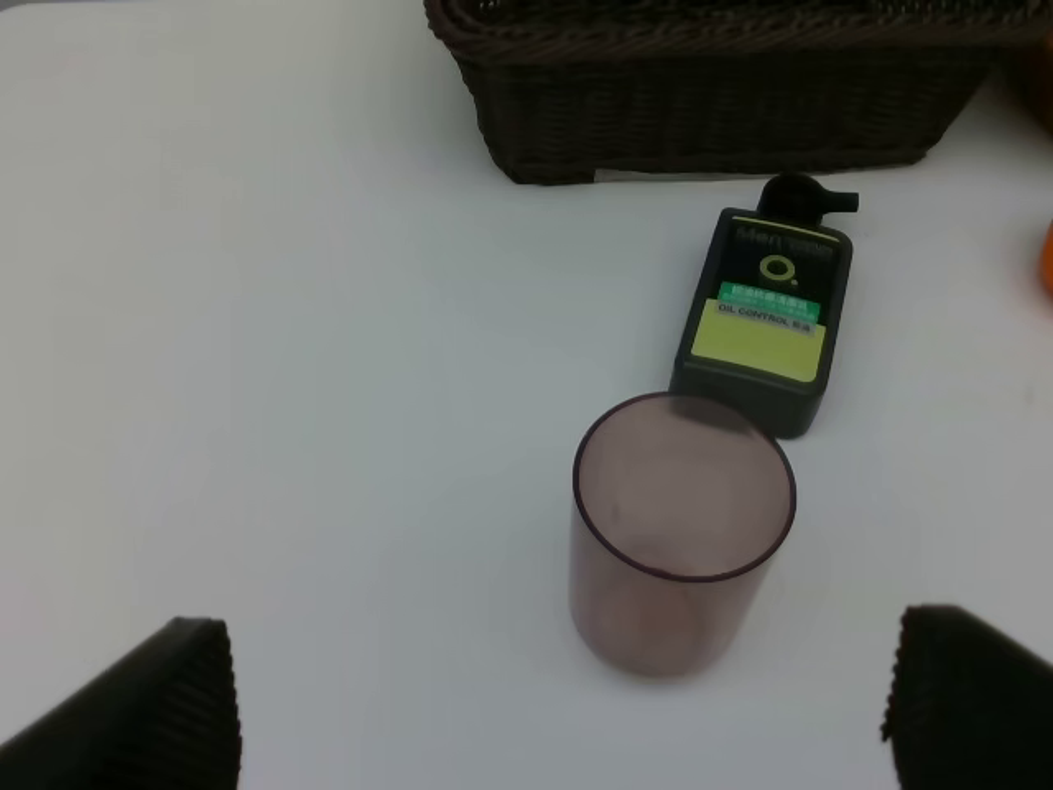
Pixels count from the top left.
Of the dark basket and the cup, the camera is farther from the dark basket.
The breadth of the cup is about 6.4cm.
